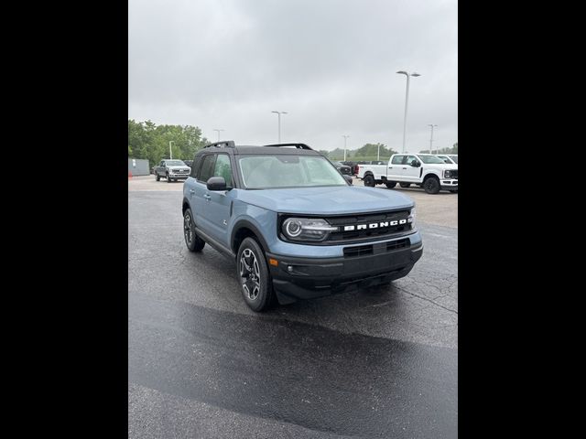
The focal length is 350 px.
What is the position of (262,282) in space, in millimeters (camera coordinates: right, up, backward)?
(-312, -637, -3547)

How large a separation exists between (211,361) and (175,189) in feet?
68.2

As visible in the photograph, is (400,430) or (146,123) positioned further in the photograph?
(146,123)

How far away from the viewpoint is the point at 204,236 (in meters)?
5.35

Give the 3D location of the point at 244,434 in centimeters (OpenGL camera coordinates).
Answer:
(-29, -126, -204)

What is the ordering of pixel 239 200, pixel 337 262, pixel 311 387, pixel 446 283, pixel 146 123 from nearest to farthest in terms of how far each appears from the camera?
pixel 311 387
pixel 337 262
pixel 239 200
pixel 446 283
pixel 146 123

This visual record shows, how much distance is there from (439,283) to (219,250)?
120 inches

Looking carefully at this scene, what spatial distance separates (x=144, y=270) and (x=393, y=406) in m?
4.23

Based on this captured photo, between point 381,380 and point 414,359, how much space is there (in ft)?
1.48

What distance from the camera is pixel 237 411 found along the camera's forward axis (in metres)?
2.24

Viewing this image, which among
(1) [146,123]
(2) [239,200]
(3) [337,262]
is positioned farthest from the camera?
(1) [146,123]

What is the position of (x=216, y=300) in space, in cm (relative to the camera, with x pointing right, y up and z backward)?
(-90, -95, -410)

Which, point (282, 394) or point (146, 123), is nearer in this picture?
point (282, 394)

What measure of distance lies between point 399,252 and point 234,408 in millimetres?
2106

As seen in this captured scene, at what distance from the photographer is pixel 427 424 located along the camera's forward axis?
7.01ft

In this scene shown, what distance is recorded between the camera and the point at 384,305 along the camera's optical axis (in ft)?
13.0

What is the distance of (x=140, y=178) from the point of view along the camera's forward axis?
132ft

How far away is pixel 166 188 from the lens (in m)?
23.0

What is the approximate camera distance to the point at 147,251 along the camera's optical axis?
6535mm

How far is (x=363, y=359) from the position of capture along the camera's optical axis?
9.40ft

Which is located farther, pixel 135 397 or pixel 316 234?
pixel 316 234

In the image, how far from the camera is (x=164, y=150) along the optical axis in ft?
239

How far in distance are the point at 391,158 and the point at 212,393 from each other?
18.6 metres
